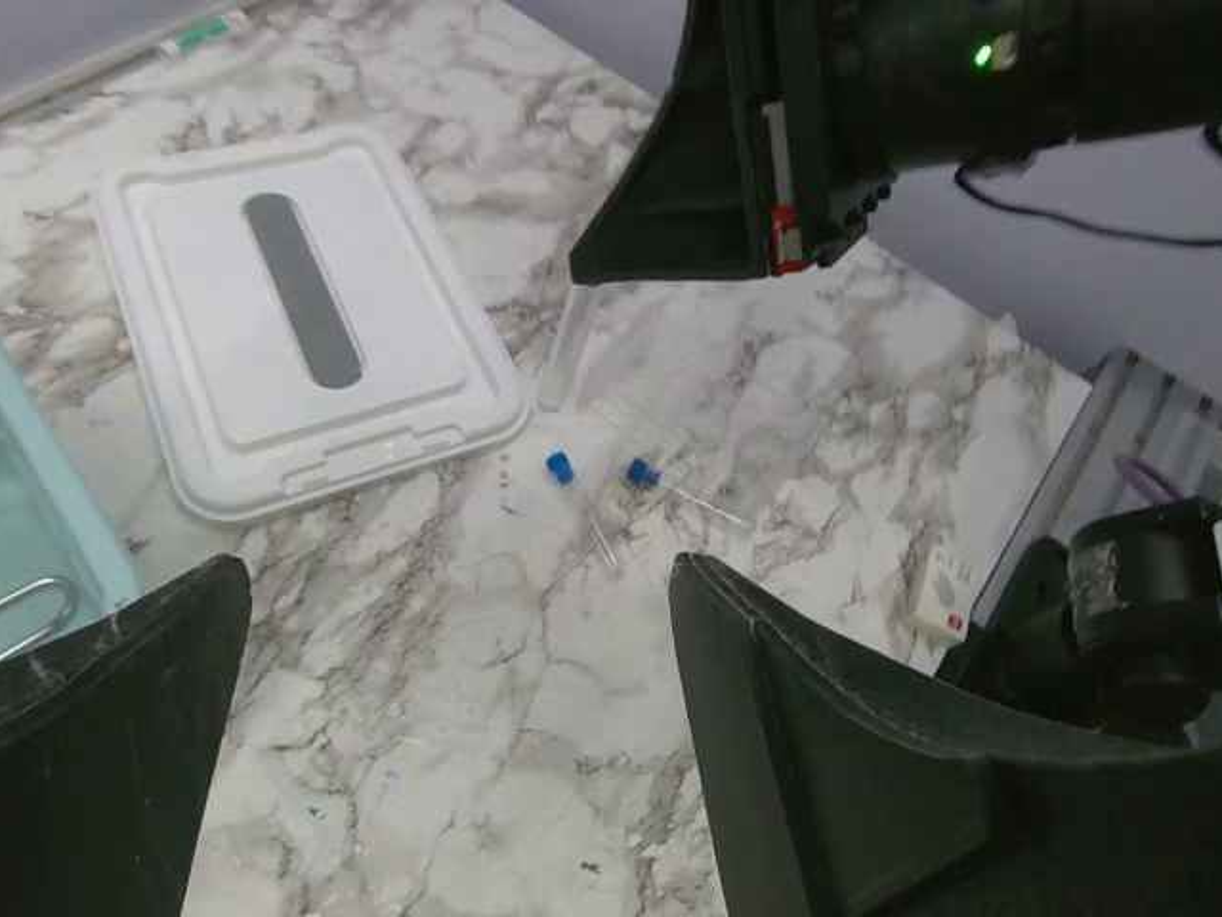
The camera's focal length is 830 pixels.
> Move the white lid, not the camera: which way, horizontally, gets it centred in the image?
right
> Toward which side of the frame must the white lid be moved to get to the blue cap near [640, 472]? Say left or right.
right
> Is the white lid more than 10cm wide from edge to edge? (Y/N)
Y
